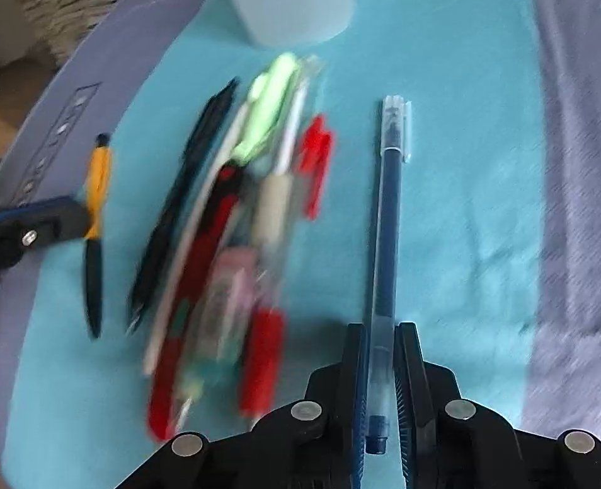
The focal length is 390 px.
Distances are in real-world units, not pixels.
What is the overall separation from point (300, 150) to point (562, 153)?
0.111m

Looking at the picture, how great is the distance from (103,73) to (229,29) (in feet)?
0.419

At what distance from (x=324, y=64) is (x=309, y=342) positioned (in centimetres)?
14.4

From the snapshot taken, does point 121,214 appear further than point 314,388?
Yes

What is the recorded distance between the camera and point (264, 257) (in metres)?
0.137

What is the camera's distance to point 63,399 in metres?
0.161

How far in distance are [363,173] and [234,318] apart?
77mm

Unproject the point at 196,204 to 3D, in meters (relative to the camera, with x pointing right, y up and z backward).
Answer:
(-0.047, 0.017, -0.169)

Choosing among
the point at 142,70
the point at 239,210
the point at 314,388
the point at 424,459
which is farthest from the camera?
the point at 142,70

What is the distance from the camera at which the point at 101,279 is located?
180 mm

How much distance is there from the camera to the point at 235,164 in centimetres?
16.9

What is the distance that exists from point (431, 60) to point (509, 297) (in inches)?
4.94

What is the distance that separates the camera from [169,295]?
6.09 inches

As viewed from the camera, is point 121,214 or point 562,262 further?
point 121,214

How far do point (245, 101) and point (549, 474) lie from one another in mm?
200

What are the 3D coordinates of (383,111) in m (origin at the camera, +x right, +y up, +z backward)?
(0.036, 0.059, -0.163)

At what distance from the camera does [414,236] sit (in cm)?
13.8

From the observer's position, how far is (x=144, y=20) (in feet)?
0.992

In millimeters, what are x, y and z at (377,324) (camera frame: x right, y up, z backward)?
(25, -27, -126)

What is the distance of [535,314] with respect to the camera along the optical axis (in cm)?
11.1

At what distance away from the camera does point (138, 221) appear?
0.187 metres

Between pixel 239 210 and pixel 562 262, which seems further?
pixel 239 210

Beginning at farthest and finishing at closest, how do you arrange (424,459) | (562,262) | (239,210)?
(239,210) > (562,262) > (424,459)
